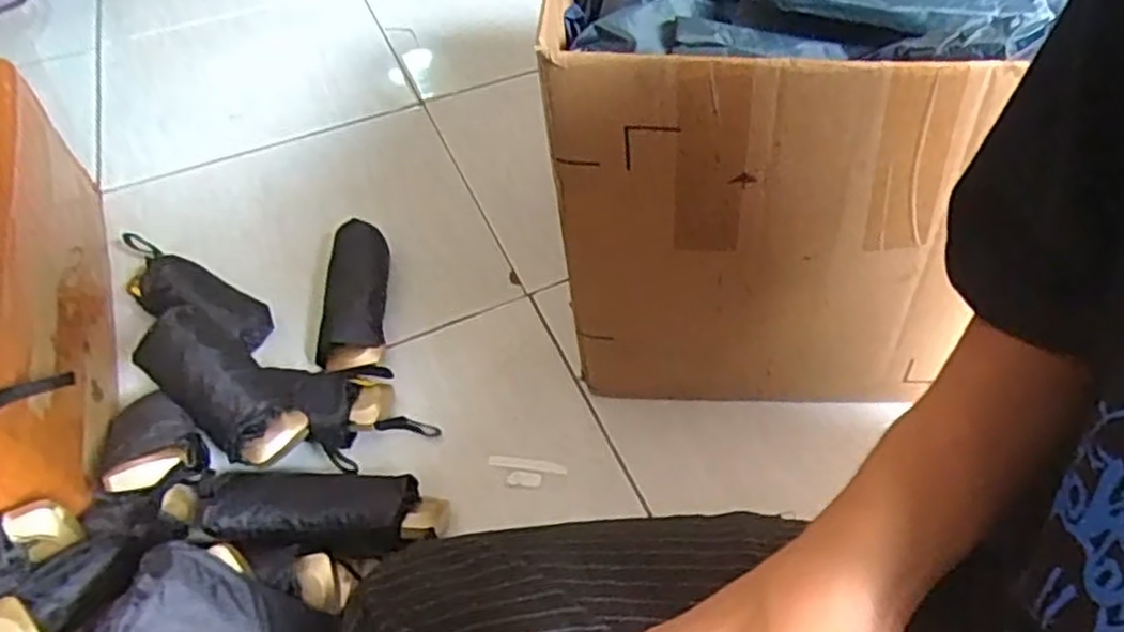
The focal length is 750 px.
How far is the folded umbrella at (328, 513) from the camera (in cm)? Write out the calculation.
Edges: (195, 524), (433, 532)
Actual size ~ 18.0 cm
Size in the image = sqrt((433 - 195)**2 + (532 - 524)**2) = 238 px
Depth = focal length * actual size / size in the image = 750 * 18.0 / 238 = 56.7 cm
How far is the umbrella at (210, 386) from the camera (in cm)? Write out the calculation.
Edges: (156, 317), (289, 452)
Actual size ~ 15.5 cm
Size in the image = sqrt((289 - 156)**2 + (452 - 317)**2) = 190 px
Depth = focal length * actual size / size in the image = 750 * 15.5 / 190 = 61.2 cm
